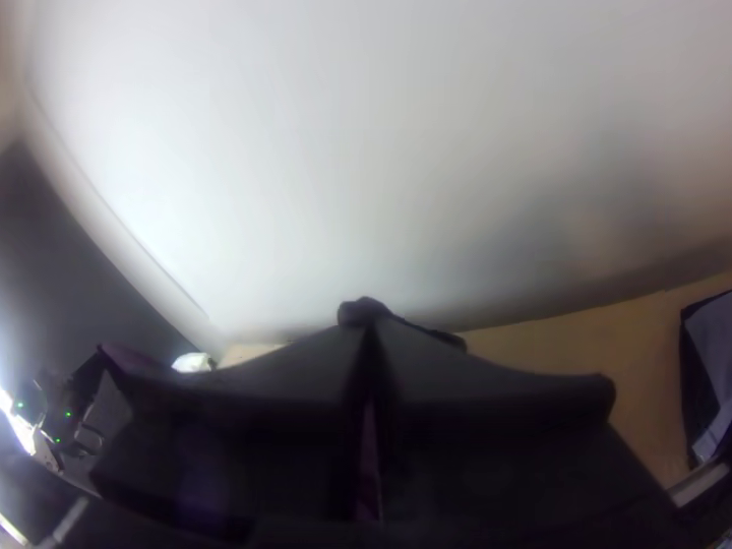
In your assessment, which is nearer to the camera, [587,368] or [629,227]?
[587,368]

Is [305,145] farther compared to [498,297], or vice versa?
[498,297]

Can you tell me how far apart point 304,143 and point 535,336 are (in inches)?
16.87

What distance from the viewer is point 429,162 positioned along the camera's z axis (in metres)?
0.444

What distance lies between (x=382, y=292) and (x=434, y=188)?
27.3 centimetres

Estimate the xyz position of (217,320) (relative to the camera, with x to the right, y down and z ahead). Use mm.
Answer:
(-540, 179, 1189)

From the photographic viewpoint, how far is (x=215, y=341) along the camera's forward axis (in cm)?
140.5

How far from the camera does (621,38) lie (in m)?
0.231

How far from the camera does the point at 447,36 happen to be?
311mm

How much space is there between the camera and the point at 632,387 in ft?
0.934

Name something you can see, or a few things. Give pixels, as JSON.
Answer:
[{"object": "t-shirt", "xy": [367, 307]}]

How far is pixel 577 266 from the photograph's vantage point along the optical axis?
1.557ft

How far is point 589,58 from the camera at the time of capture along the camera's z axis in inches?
10.49

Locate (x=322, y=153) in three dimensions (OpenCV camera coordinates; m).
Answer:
(-0.065, -0.179, 0.493)

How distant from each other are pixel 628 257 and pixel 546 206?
171mm

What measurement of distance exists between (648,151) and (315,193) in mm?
504

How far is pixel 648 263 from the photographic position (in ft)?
1.363

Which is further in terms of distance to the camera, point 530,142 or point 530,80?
point 530,142
